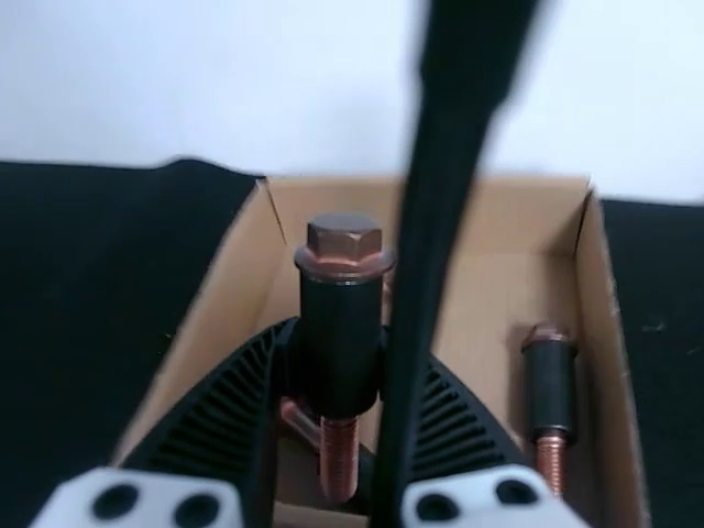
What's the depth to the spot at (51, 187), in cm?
I'd estimate 36 cm.

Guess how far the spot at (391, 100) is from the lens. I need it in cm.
Somewhere near 24 cm.

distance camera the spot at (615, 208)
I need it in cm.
Roughly 24 cm.

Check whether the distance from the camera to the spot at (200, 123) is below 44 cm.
Yes.

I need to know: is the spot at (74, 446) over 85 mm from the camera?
Yes.

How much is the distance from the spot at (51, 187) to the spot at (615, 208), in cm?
About 36 cm.

